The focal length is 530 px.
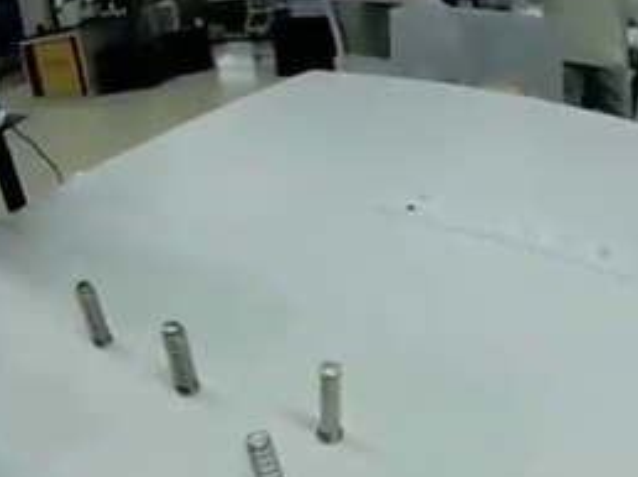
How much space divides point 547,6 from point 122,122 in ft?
10.320

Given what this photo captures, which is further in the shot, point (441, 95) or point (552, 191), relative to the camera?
point (441, 95)

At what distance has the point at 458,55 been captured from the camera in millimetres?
1252

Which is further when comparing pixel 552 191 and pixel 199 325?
pixel 552 191

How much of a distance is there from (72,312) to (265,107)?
63.8 centimetres

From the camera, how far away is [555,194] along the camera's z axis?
607 millimetres

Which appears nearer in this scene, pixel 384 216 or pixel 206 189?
pixel 384 216

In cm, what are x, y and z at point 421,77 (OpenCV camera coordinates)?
(27.1, -41.2, 128.7)

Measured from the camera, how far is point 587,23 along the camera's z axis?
2.070 meters

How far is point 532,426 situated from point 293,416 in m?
0.161

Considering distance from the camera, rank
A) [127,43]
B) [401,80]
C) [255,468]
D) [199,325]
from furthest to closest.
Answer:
[127,43]
[401,80]
[199,325]
[255,468]

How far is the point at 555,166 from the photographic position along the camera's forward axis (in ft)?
2.240

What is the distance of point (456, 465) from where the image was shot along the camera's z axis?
0.286 metres

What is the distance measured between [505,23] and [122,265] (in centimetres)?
114.7

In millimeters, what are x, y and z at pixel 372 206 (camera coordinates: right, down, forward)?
(60, -36, 584)

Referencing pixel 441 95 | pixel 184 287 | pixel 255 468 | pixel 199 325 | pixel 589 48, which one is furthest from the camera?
pixel 589 48

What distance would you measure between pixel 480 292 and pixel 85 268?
385mm

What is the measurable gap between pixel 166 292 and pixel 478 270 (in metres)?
0.284

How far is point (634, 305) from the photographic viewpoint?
0.413 m

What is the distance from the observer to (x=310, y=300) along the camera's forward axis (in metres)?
0.436

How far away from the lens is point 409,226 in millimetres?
541

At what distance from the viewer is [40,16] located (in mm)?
5158

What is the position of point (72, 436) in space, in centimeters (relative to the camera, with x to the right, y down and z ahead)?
(-16.5, 13.3, 30.7)
